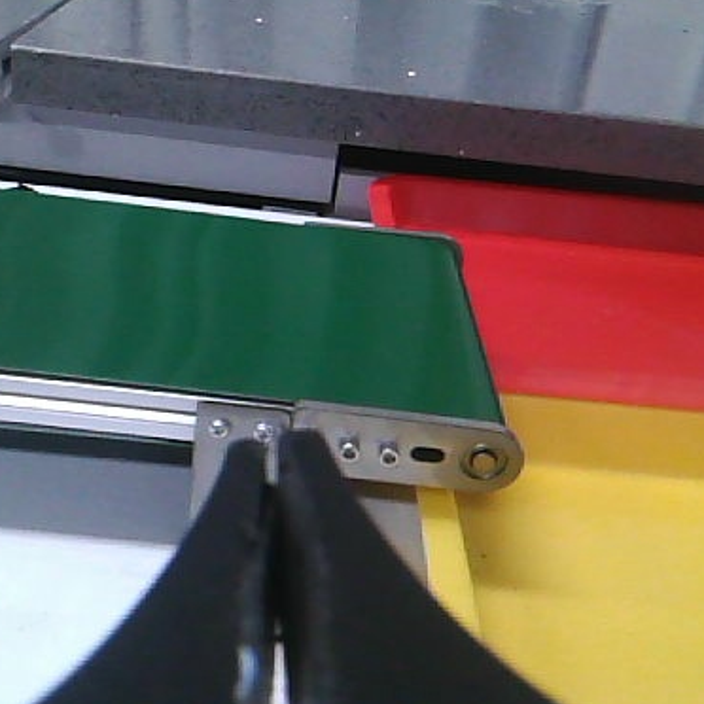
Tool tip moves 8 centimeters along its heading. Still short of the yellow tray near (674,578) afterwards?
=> Yes.
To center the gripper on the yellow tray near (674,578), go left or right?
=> right
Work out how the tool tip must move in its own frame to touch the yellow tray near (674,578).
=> 15.0 centimeters to the right, 17.0 centimeters down and 19.6 centimeters forward.
